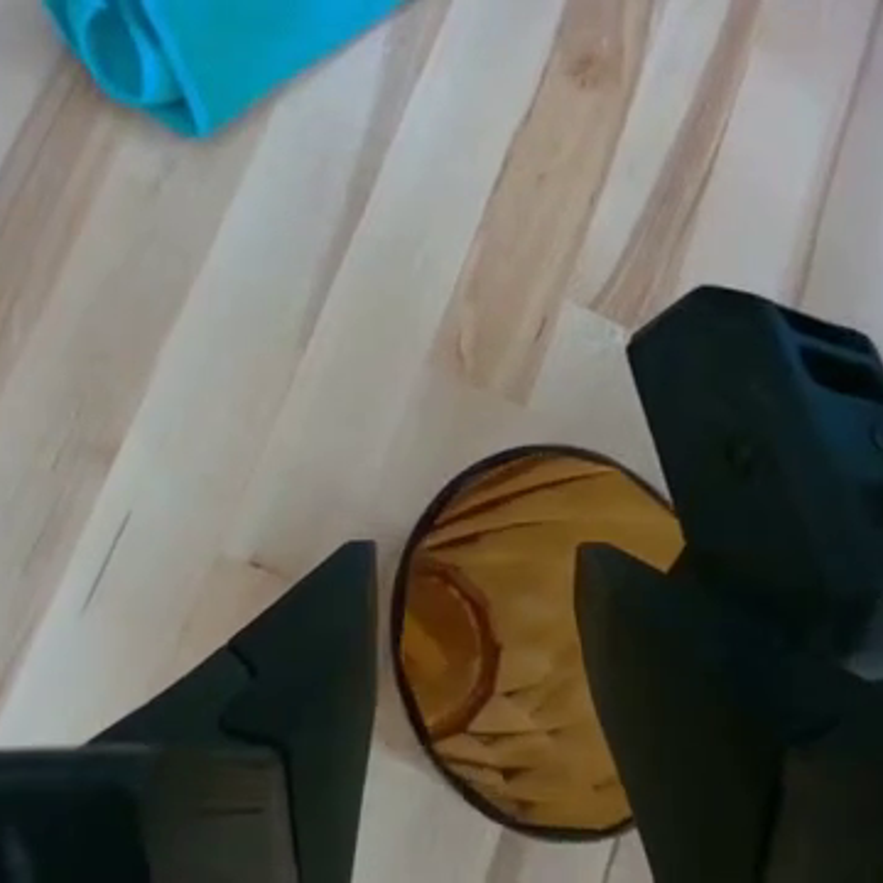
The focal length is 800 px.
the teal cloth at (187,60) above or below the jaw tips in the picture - above
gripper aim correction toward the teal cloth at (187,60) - 3.8 in left, 3.4 in up
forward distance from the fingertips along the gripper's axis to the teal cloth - 8.7 in
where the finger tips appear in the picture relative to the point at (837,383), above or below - below
